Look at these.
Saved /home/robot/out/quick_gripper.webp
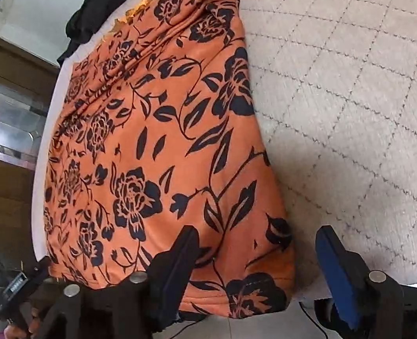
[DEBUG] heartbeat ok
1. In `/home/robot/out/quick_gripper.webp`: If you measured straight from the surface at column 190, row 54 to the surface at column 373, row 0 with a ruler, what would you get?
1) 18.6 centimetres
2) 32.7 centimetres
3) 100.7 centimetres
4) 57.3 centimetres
1
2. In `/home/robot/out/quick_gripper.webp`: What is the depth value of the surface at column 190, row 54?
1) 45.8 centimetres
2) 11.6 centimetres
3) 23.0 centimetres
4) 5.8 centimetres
3
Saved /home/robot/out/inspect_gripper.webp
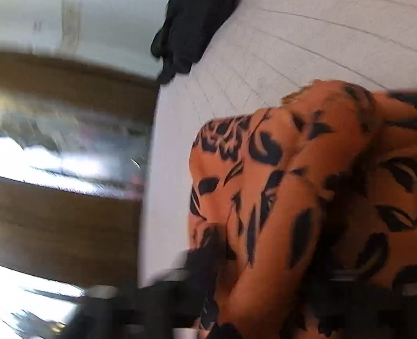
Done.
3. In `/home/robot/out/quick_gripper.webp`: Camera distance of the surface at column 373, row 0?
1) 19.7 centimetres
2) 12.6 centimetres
2
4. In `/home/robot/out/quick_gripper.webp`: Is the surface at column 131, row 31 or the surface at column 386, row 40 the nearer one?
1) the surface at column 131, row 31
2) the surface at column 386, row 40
2
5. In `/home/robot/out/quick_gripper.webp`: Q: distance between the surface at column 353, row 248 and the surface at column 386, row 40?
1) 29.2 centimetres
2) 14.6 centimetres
2
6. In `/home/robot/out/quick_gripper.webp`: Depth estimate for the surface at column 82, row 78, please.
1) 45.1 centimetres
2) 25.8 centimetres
1
